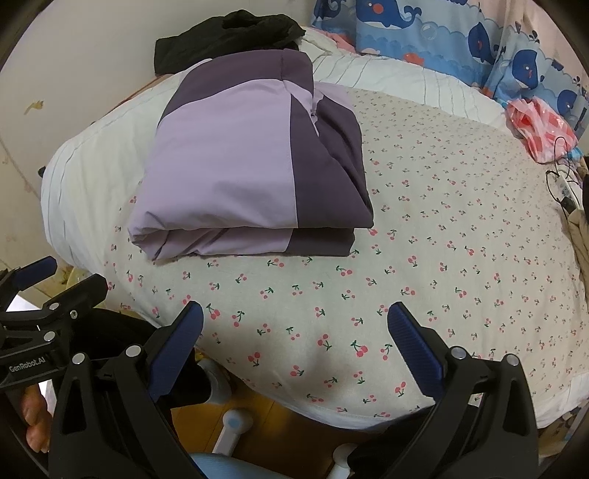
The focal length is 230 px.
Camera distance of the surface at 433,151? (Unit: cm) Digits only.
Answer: 39.4
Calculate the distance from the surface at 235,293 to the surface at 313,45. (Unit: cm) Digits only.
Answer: 92.5
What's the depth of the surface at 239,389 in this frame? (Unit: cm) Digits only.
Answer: 54.3
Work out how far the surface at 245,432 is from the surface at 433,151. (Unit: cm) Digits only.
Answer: 85.5
